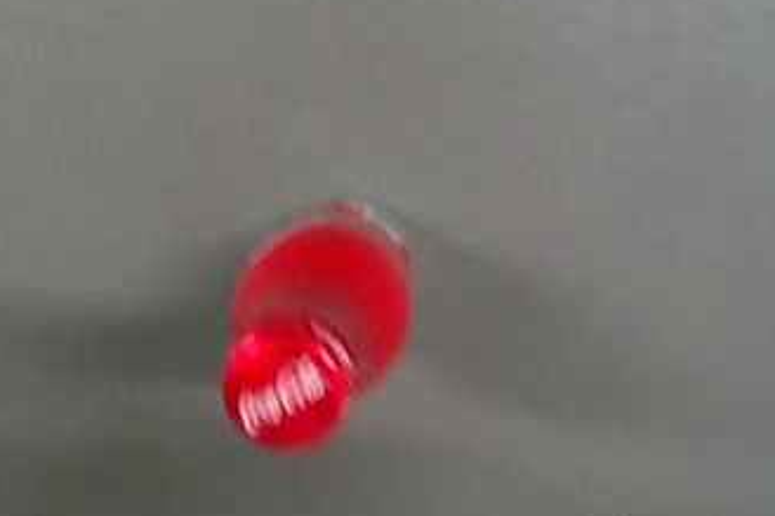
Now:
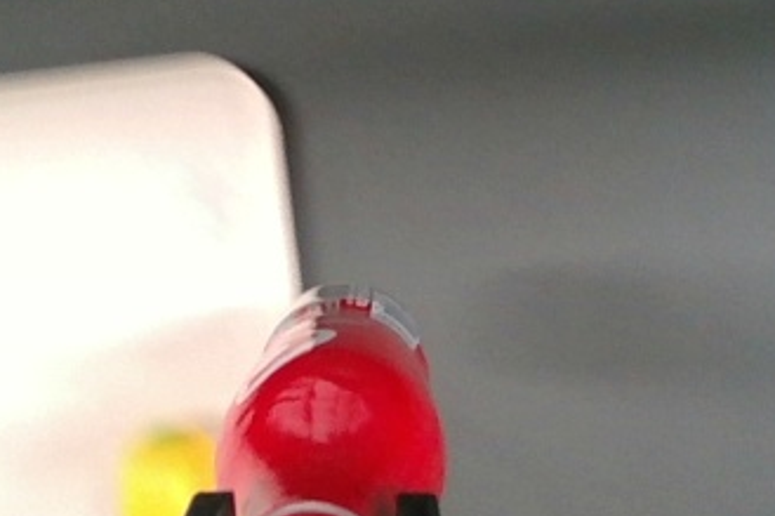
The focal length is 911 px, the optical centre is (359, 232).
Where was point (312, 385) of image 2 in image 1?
moved
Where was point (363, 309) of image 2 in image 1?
moved
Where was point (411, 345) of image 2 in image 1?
moved
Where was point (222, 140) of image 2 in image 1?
out of view
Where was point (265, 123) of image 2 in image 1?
out of view
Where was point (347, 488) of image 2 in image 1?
moved
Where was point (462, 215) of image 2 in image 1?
out of view
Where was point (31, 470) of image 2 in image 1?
out of view
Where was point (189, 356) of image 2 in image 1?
out of view
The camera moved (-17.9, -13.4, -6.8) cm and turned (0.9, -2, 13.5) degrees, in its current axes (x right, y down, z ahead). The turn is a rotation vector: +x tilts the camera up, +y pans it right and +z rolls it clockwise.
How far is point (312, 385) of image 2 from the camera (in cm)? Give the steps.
In image 1: it moved, so can't triangulate
Estimated depth ≈ 17.2 cm
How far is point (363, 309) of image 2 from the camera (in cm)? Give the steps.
In image 1: it moved, so can't triangulate
Estimated depth ≈ 21.5 cm
